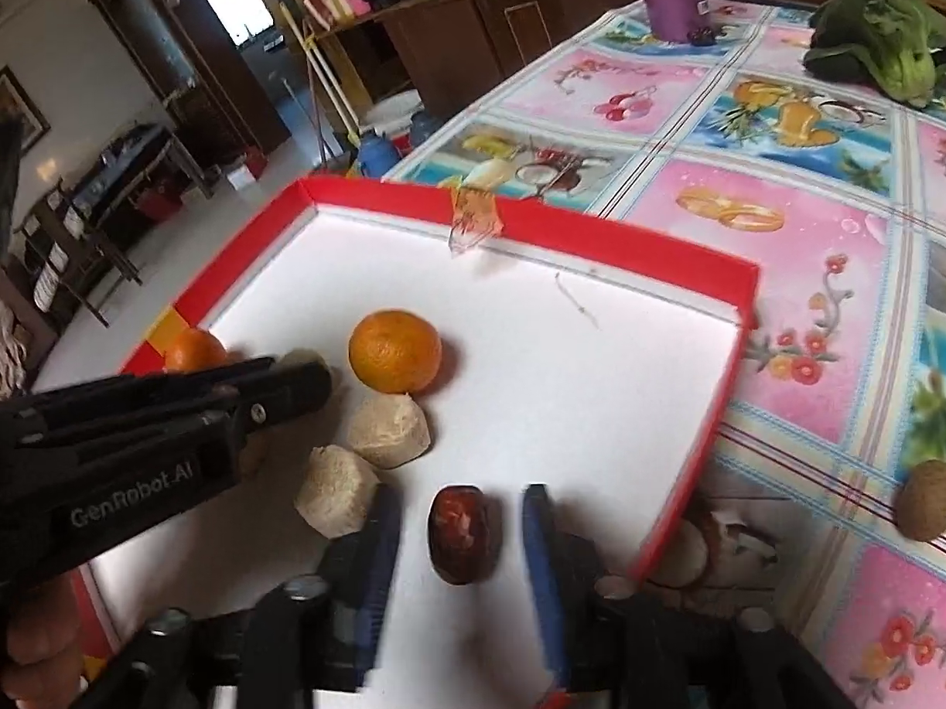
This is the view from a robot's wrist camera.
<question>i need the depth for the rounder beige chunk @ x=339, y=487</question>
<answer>127 mm</answer>
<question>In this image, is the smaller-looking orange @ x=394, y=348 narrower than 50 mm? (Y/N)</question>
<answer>Y</answer>
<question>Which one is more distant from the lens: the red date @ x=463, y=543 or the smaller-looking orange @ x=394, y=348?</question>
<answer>the smaller-looking orange</answer>
